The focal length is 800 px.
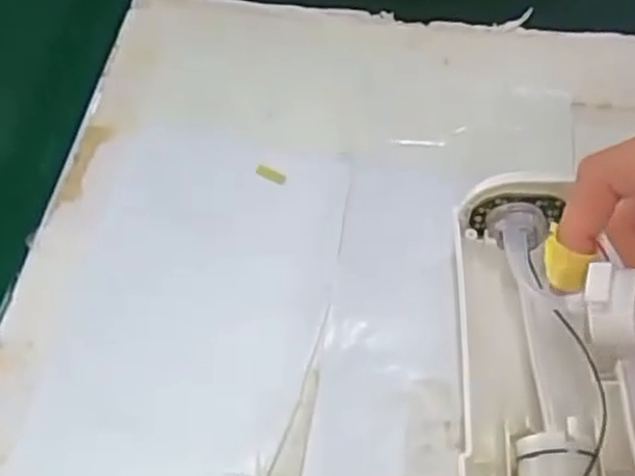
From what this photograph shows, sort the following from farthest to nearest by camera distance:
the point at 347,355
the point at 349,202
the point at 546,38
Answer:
1. the point at 546,38
2. the point at 349,202
3. the point at 347,355

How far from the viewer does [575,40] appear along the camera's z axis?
40.5 centimetres

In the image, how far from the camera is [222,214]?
0.369 meters

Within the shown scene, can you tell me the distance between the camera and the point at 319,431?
0.308m

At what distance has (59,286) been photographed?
1.158 ft

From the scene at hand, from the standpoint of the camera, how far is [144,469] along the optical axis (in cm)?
30.5

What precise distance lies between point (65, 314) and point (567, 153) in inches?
9.01

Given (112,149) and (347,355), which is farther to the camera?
(112,149)

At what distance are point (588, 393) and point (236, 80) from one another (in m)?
0.231

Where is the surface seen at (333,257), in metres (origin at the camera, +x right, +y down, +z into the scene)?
(0.009, 0.008, 0.352)

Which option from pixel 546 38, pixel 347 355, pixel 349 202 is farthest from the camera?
pixel 546 38

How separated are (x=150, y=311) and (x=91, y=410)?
0.045 metres

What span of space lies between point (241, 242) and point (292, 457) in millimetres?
100

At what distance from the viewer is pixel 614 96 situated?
1.264 ft

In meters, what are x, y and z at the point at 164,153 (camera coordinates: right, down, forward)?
(-0.067, -0.039, 0.388)

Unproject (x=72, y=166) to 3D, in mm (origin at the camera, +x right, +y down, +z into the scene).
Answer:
(-109, -33, 395)

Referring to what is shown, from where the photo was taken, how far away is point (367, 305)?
0.338 metres

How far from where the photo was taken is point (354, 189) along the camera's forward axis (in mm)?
369

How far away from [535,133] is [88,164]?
0.208 meters

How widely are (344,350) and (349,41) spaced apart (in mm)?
176

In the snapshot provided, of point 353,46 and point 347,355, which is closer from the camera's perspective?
point 347,355

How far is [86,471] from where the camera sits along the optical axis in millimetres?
307

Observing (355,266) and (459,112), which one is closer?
(355,266)
